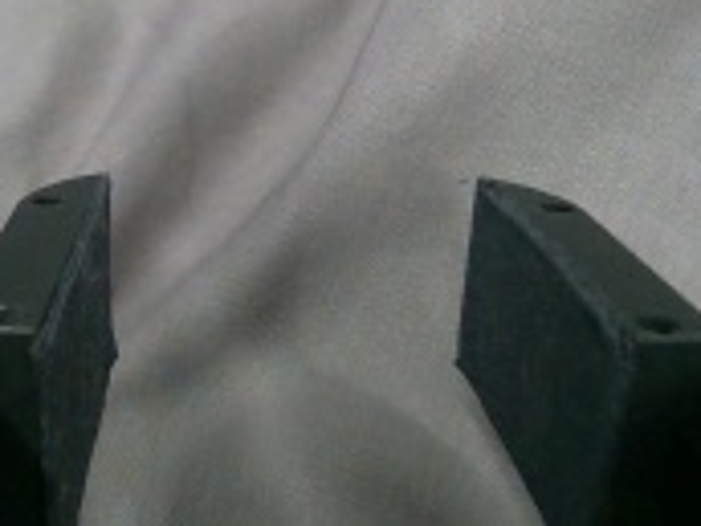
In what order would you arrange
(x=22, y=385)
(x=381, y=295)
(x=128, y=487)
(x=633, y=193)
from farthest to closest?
(x=633, y=193) > (x=381, y=295) > (x=128, y=487) > (x=22, y=385)

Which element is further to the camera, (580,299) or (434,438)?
(434,438)

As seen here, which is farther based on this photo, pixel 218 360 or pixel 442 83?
pixel 442 83

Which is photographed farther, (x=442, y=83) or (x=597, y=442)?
(x=442, y=83)

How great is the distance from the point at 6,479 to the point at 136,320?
7.4cm

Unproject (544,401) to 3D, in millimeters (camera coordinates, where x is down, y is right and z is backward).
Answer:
(13, 17, -87)

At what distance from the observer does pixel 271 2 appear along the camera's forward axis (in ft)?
0.565

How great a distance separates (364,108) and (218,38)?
33 mm

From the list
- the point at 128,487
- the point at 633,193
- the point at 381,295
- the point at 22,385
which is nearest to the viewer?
the point at 22,385

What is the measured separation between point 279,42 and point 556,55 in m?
0.052

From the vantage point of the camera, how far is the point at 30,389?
6.9cm

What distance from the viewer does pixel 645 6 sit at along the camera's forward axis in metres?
0.177

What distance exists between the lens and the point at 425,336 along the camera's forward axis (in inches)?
5.62

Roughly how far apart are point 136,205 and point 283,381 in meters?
0.044

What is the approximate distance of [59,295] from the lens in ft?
0.244

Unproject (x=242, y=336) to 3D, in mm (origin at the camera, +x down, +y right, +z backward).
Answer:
(12, -18, -143)

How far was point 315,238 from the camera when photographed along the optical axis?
0.151 m

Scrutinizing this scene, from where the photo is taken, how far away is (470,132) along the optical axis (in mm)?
164

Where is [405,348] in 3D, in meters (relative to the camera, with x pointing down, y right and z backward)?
(0.013, 0.008, -0.141)

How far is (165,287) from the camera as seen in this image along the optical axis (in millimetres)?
152

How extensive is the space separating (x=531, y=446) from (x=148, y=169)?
93 mm

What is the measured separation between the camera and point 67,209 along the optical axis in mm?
90
